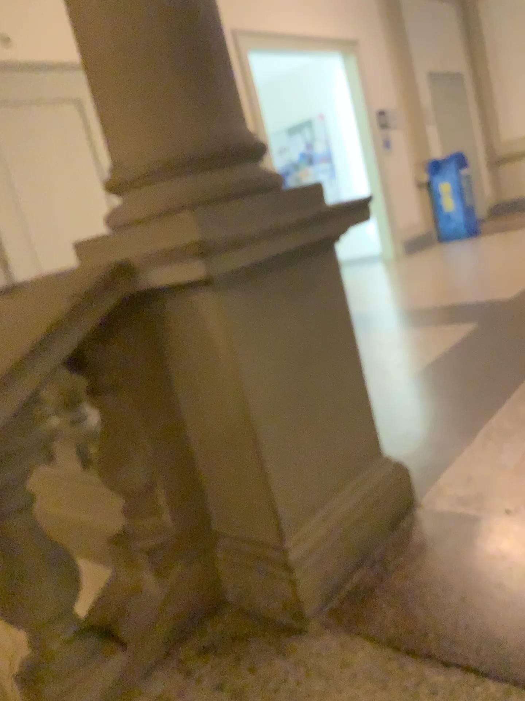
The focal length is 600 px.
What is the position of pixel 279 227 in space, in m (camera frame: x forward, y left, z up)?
(1.33, -0.04, 0.26)

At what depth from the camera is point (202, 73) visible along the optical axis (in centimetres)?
136

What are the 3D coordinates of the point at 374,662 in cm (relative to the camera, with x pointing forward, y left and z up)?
(122, -23, -65)

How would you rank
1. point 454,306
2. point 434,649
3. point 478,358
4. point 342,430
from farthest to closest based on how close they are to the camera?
1. point 454,306
2. point 478,358
3. point 342,430
4. point 434,649

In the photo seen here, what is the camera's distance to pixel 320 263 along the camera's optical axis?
5.00 feet

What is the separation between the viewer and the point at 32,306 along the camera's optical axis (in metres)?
1.31

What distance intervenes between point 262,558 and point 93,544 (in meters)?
0.75

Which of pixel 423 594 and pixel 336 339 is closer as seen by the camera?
pixel 423 594

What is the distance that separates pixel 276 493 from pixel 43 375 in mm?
583

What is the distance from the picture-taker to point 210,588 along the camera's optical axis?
4.96ft

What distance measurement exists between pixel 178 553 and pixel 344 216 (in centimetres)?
92

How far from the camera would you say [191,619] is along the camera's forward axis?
146cm

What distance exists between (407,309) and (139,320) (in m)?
3.21

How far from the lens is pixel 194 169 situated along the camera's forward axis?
4.46 feet

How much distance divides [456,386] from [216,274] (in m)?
1.72

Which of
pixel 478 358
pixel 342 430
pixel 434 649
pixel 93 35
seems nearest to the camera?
pixel 434 649

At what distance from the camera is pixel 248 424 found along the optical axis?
1349mm

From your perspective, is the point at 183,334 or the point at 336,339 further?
the point at 336,339

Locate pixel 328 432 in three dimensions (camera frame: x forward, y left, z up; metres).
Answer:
(1.54, -0.17, -0.23)

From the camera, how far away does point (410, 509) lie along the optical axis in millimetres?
1754

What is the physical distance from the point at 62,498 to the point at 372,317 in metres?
2.73

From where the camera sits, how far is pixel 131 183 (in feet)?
4.50

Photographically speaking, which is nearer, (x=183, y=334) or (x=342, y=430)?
(x=183, y=334)
